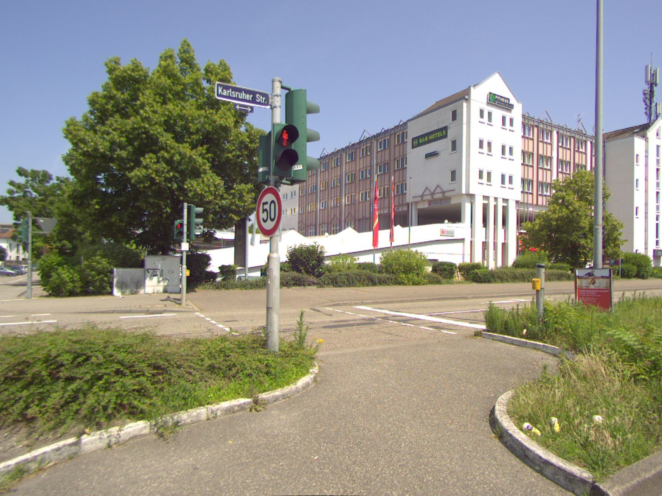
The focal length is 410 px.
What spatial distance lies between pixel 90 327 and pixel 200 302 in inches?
204

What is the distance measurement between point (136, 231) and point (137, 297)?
4532 mm

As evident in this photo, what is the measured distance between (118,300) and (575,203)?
33.2 meters

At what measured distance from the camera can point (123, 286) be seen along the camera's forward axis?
1604 centimetres

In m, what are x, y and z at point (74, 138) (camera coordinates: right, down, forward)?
(-9.42, -3.85, 14.72)

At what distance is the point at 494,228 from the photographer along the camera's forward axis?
1641 inches

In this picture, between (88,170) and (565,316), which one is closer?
(565,316)

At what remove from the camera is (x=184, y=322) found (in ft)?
33.1

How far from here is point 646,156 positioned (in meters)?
52.9

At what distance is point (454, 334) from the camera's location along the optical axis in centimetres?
835

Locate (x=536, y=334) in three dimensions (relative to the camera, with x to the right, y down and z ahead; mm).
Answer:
(3671, 1483, 7379)

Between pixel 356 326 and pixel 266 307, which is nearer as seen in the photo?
pixel 356 326

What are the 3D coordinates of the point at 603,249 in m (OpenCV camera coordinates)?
(22.18, 0.10, 33.76)

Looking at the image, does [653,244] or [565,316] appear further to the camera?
[653,244]

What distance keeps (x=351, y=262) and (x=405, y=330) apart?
46.0 feet

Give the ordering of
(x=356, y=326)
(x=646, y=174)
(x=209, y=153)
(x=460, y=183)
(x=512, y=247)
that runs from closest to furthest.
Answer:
(x=356, y=326) → (x=209, y=153) → (x=460, y=183) → (x=512, y=247) → (x=646, y=174)

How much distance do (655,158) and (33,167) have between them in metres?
70.9

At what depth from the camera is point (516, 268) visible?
96.6 ft

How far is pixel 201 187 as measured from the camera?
15.0 m

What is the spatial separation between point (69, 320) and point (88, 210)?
789 centimetres

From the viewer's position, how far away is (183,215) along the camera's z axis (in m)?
16.7

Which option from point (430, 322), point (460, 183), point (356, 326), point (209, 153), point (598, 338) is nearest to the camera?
point (598, 338)

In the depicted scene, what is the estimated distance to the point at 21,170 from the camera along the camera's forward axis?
1386 inches
